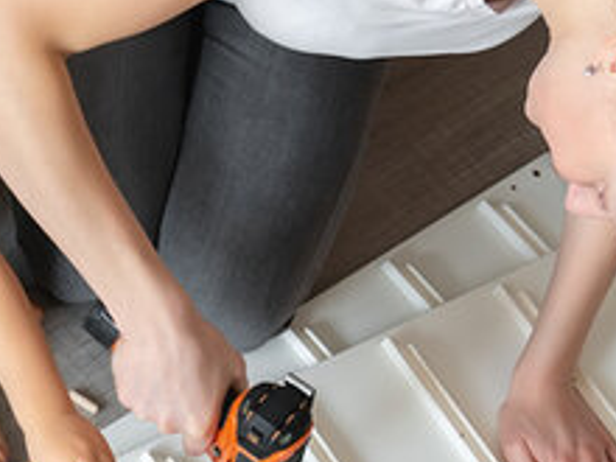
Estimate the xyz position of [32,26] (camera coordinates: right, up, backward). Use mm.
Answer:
(-169, 126, -1032)

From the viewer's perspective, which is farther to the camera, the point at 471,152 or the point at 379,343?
the point at 471,152

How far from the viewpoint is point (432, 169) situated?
1.76 metres

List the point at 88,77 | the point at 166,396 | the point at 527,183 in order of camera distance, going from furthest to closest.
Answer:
the point at 527,183 > the point at 88,77 > the point at 166,396

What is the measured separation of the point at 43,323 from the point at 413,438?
376 mm

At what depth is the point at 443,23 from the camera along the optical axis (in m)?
1.13

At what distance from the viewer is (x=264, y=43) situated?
53.2 inches

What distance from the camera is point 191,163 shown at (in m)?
1.46

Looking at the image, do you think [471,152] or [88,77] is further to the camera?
[471,152]

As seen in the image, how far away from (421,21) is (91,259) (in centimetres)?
27

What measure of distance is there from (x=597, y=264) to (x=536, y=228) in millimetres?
297

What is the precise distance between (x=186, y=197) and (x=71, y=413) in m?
0.33

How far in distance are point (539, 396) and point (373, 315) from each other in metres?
0.20

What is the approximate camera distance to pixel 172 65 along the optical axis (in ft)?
4.56

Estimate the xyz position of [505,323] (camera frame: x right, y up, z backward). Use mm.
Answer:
(165, -78, -1489)

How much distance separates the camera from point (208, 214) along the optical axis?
57.4 inches

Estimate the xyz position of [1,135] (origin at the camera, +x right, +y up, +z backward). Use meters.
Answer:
(-0.20, 0.06, -1.07)

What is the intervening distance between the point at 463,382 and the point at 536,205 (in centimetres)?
27

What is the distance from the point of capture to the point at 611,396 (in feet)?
4.85

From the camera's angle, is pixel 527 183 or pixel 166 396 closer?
pixel 166 396

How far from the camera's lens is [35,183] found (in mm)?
1087

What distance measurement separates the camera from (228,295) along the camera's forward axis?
147 centimetres

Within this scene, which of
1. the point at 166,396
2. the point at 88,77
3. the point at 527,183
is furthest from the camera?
the point at 527,183
